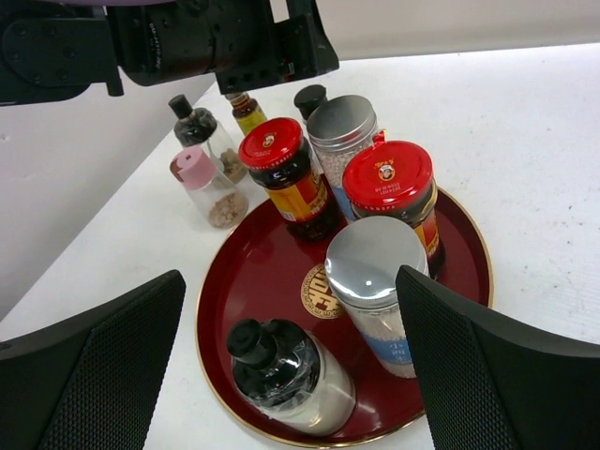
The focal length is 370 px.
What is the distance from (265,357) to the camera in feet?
0.733

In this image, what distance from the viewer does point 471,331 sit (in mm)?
84

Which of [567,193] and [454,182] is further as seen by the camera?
[454,182]

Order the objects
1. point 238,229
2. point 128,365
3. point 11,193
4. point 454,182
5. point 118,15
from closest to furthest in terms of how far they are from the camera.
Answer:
point 128,365
point 118,15
point 454,182
point 238,229
point 11,193

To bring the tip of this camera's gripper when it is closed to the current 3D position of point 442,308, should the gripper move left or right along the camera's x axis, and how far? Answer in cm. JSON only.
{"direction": "right", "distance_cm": 4.3}

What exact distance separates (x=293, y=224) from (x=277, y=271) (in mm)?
61

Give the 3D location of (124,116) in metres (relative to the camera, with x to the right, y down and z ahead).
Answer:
(-0.357, -0.225, 0.737)

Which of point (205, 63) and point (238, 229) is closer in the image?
point (205, 63)

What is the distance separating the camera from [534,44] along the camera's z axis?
528 millimetres

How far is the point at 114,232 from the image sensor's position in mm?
611

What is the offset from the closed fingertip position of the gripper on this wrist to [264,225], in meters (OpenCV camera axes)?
(-0.042, -0.023, 0.327)

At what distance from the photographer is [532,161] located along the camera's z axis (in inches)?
15.36

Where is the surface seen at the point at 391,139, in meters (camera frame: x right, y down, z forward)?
(0.120, -0.119, 0.492)

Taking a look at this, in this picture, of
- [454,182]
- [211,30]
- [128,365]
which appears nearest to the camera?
[128,365]

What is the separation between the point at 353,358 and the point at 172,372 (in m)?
0.202

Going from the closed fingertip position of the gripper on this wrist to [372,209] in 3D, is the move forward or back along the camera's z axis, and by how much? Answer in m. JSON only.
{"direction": "forward", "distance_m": 0.109}

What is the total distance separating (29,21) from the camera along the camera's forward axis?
0.648 feet

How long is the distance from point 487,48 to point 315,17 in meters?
0.375

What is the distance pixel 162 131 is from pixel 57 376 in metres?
0.823

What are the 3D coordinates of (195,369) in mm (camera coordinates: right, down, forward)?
(-113, 151, 391)

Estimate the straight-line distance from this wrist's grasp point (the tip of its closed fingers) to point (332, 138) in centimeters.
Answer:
17.3

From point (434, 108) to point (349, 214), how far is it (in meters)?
0.239

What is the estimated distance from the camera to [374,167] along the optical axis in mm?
274

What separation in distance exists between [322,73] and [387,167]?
0.121m

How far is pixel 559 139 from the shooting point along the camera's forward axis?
394 millimetres

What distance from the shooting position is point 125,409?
3.85 inches
